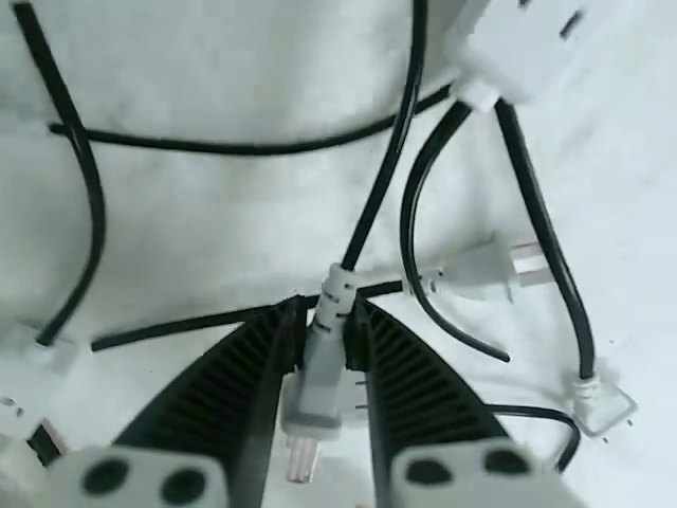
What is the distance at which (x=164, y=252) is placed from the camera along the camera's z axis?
166mm

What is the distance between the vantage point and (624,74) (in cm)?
13.7

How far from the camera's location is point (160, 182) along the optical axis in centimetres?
15.3

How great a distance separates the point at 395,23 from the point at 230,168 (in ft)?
0.212

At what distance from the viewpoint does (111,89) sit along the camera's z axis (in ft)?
0.454

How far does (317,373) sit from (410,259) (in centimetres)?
4.9

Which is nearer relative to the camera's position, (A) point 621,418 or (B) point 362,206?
(B) point 362,206

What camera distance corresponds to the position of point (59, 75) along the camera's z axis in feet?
0.444

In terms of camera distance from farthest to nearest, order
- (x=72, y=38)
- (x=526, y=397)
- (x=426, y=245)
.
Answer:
(x=526, y=397) > (x=426, y=245) > (x=72, y=38)

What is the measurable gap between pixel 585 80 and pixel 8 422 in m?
0.231

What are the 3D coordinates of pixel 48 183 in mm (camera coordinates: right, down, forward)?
(-96, -23, 153)

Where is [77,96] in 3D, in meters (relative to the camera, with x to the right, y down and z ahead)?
(-0.079, -0.046, 0.139)

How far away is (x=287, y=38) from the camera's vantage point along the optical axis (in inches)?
5.19

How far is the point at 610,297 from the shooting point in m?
0.177

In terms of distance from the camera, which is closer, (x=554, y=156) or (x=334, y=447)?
(x=554, y=156)

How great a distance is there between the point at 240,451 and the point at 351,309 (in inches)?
2.20

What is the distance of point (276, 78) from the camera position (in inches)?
5.39

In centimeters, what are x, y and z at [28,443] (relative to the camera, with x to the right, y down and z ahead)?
(-14.6, 8.6, 21.6)

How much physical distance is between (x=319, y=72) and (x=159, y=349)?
0.124 meters

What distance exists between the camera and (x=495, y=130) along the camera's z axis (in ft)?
0.475

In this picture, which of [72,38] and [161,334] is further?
[161,334]

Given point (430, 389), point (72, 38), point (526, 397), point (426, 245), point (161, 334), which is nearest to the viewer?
point (430, 389)

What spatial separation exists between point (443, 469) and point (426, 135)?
0.327ft
